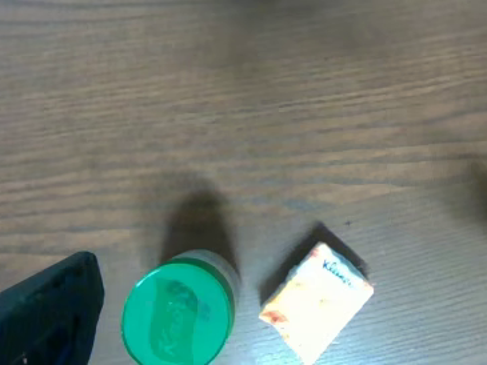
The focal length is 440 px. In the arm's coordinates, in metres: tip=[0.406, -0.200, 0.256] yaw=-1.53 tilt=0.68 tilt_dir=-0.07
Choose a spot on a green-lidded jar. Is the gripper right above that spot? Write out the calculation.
Green-lidded jar: pixel (183, 299)
Going straight down, the gripper lands at: (272, 237)
Offset right in the image ≈ -0.054 m
Offset up in the image ≈ -0.033 m
Image right, in the arm's axes = (cos(yaw), sin(yaw)) = (cos(-1.53), sin(-1.53)) = (0.041, -0.999)
Image up, in the arm's axes = (-sin(yaw), cos(yaw)) = (0.999, 0.041)
Move = offset right × image right + offset up × image up = -0.054 × (0.041, -0.999) + (-0.033) × (0.999, 0.041) = (-0.035, 0.053) m
Target = tip + move = (0.406, -0.200) + (-0.035, 0.053) = (0.371, -0.147) m
Length of the move = √((-0.035)² + 0.053²) = 0.064 m
Lined up (within 0.02 m)? 0.064 ≥ 0.02, so no
